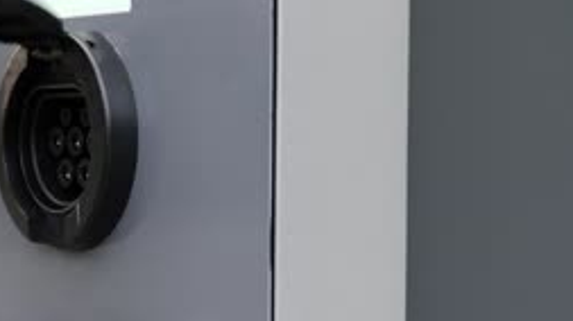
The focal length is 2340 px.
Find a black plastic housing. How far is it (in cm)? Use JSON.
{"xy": [39, 152], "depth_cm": 111.6}
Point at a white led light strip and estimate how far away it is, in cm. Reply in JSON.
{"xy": [84, 1], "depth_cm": 109.9}
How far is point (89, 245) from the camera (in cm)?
107.8
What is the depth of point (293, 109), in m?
0.99
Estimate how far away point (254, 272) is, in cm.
99.6
